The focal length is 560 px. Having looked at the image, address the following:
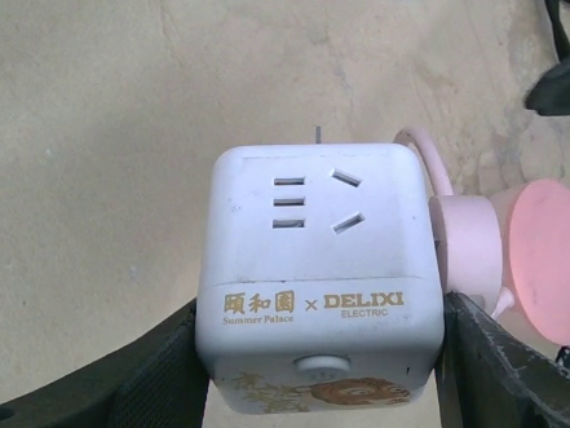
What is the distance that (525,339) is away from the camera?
13.41 inches

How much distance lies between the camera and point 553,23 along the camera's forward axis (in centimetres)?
38.1

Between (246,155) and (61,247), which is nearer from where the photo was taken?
(246,155)

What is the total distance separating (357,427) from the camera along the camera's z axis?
11.05 inches

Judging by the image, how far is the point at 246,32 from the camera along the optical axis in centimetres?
28.5

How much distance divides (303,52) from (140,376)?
23.6cm

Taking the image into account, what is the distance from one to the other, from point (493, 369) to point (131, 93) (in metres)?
0.209

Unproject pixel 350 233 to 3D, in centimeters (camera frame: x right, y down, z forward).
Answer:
(1.6, 0.5, 13.0)

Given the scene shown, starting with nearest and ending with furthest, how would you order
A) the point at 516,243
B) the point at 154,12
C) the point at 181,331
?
the point at 181,331 < the point at 154,12 < the point at 516,243

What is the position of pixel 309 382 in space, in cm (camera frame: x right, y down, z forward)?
(0.6, 3.9, 13.0)

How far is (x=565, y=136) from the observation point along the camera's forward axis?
1.264 feet

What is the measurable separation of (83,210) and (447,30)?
0.801 feet

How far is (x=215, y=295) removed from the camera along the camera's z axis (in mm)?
125

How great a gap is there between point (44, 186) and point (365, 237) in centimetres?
15.7

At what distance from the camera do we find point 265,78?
0.286 m

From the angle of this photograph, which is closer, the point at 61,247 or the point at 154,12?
the point at 61,247

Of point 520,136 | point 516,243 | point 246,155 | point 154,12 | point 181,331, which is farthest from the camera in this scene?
point 520,136

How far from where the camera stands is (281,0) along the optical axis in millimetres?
296

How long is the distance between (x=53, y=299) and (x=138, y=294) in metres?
0.032

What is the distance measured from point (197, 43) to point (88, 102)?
0.193 feet

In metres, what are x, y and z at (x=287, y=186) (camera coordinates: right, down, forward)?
(0.001, -0.007, 0.139)

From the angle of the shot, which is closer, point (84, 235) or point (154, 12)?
point (84, 235)

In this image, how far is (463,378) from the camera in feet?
0.375
